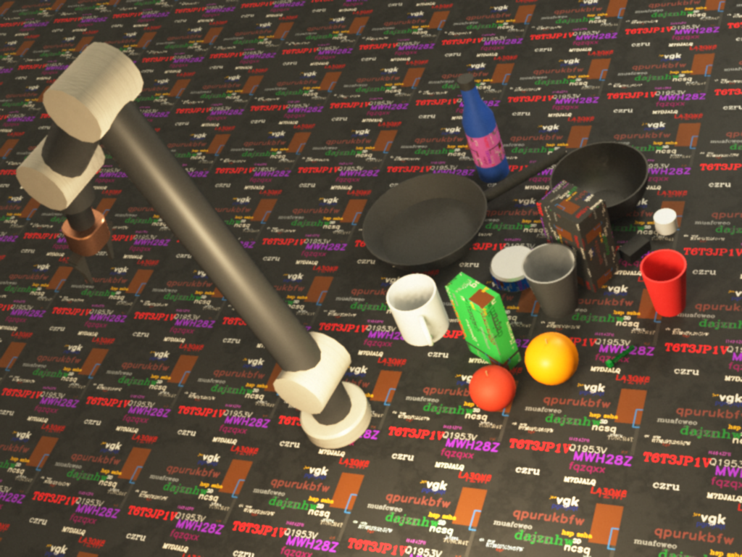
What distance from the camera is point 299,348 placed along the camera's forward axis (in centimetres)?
171.8

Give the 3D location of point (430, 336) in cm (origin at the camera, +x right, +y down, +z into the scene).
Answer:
(9.8, 9.6, 186.7)

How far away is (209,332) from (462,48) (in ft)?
2.871

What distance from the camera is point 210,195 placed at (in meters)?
2.405

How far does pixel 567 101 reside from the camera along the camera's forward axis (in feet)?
7.404

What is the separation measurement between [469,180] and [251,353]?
1.706 ft

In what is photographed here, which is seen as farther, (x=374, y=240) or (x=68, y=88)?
(x=374, y=240)

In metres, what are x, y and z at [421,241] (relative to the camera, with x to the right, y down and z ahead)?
(0.094, -0.070, 2.105)

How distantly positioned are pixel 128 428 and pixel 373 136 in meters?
0.802

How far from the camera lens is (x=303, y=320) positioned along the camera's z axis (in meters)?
2.064

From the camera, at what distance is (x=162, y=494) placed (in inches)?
74.23

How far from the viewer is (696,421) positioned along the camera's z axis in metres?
1.668

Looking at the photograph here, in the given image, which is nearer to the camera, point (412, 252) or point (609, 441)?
point (609, 441)

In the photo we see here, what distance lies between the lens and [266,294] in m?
1.660

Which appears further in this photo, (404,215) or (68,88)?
(404,215)

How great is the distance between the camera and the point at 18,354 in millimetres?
2244

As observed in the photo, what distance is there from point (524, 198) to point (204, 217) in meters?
0.749
